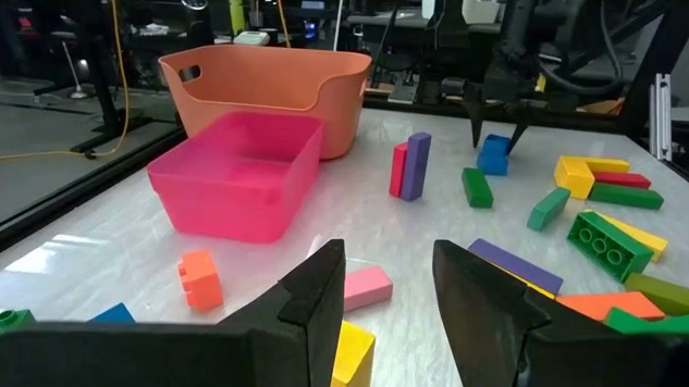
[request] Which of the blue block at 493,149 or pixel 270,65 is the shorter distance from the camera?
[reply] The blue block at 493,149 is closer to the camera.
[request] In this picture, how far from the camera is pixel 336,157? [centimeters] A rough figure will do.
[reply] That's 49 cm.
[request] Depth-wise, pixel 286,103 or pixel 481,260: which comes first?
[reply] Pixel 481,260 is closer to the camera.
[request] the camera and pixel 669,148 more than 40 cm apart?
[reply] yes
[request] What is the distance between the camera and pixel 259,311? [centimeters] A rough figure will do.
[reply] Its depth is about 6 cm.
